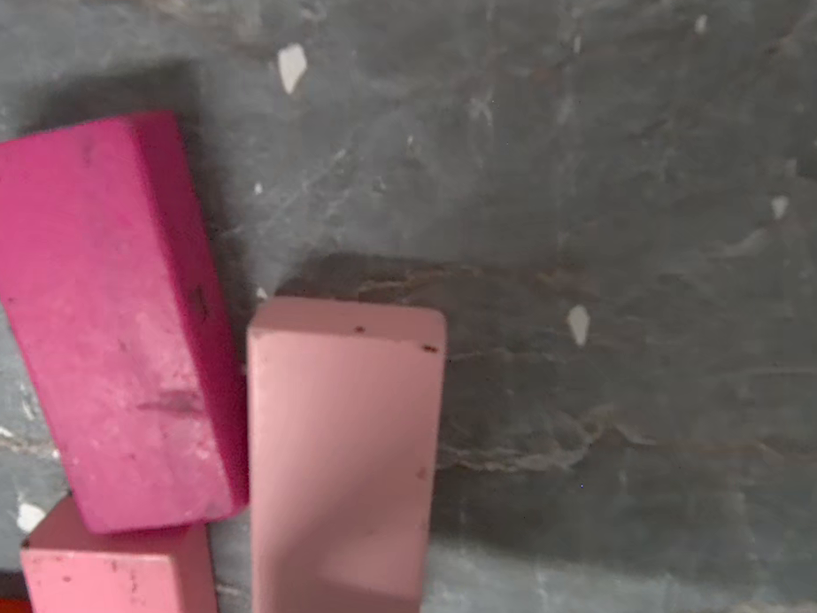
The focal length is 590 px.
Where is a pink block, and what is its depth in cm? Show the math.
Pixel: (81, 201)
Opposite edges: (60, 129), (171, 525)
Size in the image = sqrt((171 - 60)^2 + (525 - 129)^2) = 411 px
Real size: about 6.0 cm
Distance from the camera = focal length * real size / size in the image = 590 * 6.0 / 411 = 8.6 cm
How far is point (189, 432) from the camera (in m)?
0.09
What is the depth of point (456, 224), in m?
0.09
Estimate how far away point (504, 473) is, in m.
0.11
